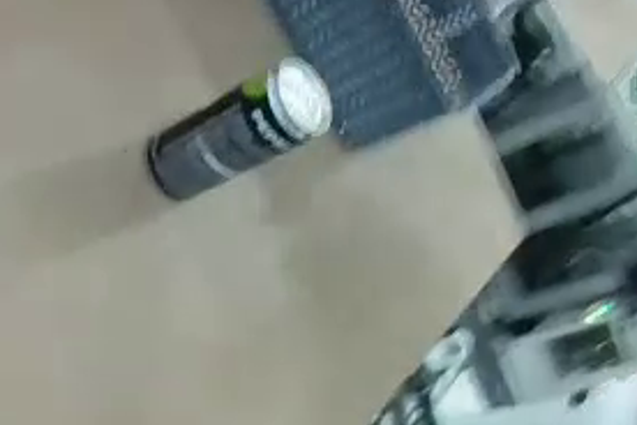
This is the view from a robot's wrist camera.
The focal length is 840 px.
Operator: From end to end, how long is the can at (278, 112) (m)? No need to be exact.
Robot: Approximately 0.14 m
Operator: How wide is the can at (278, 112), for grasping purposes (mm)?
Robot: Approximately 52 mm
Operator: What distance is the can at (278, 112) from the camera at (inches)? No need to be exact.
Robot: Approximately 21 in
